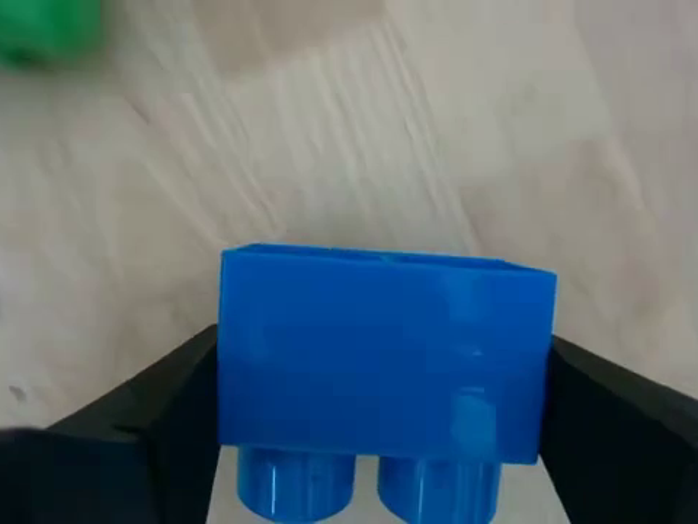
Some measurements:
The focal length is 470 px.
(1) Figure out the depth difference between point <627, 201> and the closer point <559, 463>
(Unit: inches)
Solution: 1.6
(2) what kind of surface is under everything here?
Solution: a light wood-look surface
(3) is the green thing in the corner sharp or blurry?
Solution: blurry
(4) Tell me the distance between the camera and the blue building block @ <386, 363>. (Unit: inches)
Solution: 3.3
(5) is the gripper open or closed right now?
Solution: it's closed on a blue block, with a finger on each side of it.
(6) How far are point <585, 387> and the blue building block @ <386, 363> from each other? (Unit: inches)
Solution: 1.3
